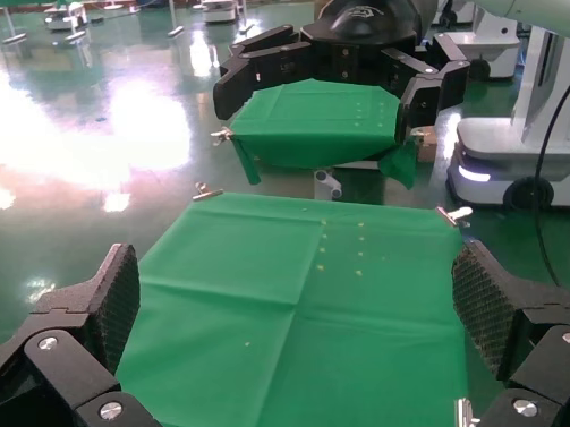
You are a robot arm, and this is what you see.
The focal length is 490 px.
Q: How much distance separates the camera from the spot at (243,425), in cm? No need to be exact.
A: I'd say 65cm.
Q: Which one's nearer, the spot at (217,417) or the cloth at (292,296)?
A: It's the spot at (217,417).
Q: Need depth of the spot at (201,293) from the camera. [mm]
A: I'd estimate 881mm.
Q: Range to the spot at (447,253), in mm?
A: I'd estimate 997mm.
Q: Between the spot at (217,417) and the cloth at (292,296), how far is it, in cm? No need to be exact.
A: Roughly 28cm in a straight line.
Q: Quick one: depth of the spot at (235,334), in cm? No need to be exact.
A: Looks like 80cm.
